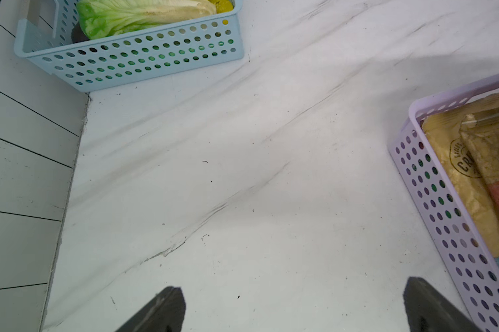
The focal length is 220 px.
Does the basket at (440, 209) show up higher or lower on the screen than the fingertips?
The basket at (440, 209) is higher in the image.
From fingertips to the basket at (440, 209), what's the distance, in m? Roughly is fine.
Around 0.23m, I'd say.
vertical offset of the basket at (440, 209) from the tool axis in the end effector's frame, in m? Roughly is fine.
Shift 0.06m down.
